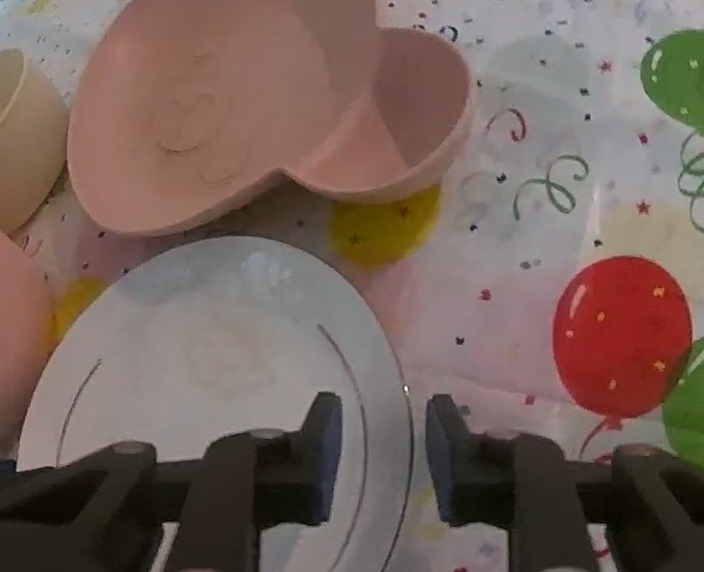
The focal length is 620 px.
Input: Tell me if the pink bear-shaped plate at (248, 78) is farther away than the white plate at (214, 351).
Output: Yes
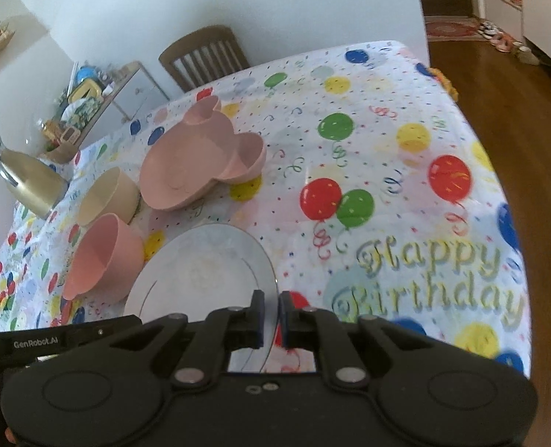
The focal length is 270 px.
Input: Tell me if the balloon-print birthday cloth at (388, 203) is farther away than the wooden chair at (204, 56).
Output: No
